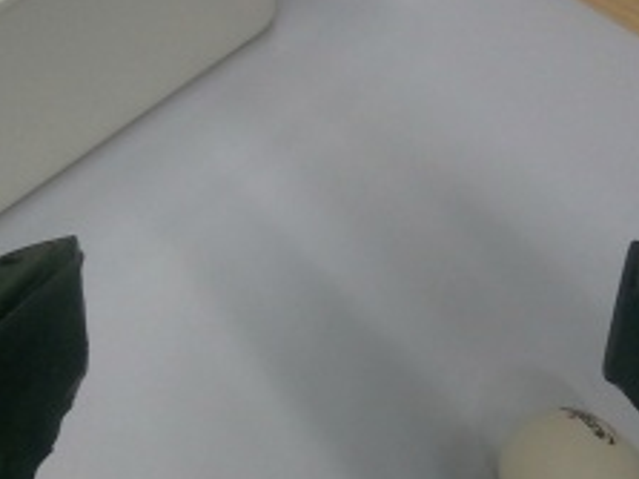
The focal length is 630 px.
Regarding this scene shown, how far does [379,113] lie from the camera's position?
11.23 inches

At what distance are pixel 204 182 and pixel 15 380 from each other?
0.686ft

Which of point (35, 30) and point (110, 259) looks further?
point (110, 259)

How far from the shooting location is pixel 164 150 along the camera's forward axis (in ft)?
0.924

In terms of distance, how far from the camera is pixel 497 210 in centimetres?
26.1

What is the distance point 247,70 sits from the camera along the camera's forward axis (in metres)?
0.300

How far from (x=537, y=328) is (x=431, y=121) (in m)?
0.101

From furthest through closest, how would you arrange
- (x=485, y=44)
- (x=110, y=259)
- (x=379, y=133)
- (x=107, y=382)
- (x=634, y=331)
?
1. (x=485, y=44)
2. (x=379, y=133)
3. (x=110, y=259)
4. (x=107, y=382)
5. (x=634, y=331)

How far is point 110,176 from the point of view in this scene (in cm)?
27.7

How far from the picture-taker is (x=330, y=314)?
243 mm

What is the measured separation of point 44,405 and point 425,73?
25.4 centimetres

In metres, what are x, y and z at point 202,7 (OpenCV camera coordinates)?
(-0.050, -0.098, 0.261)

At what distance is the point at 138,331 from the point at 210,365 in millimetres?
33

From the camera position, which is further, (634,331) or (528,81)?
(528,81)

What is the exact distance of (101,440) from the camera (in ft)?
0.739

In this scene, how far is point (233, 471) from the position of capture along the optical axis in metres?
0.219

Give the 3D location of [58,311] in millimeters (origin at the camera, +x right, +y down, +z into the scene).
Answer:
(-33, 9, 78)
